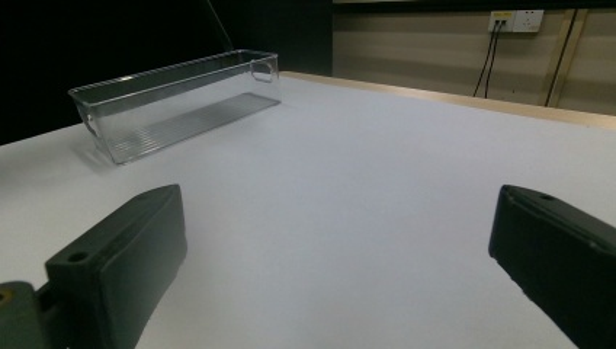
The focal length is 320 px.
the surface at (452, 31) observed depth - 139 cm
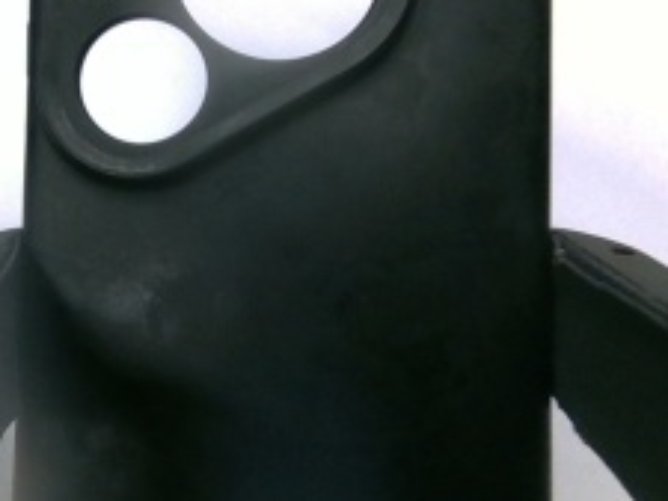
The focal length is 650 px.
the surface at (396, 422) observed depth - 8 cm
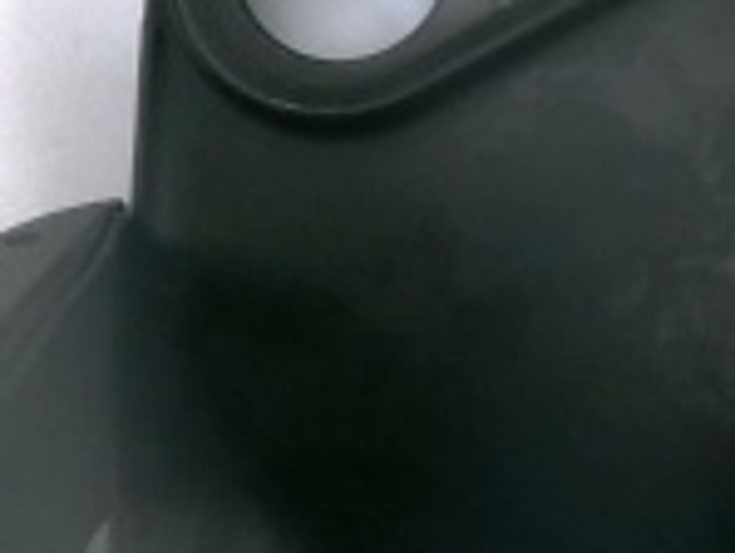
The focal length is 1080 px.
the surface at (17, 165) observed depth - 11 cm
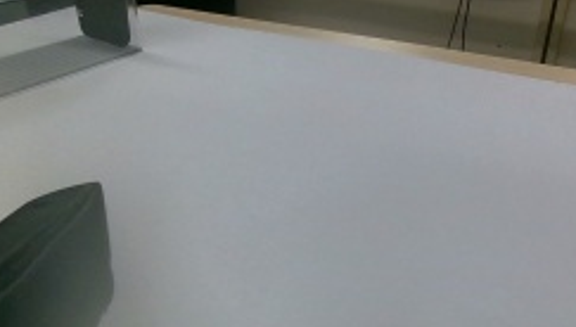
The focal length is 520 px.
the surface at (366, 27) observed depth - 170 cm
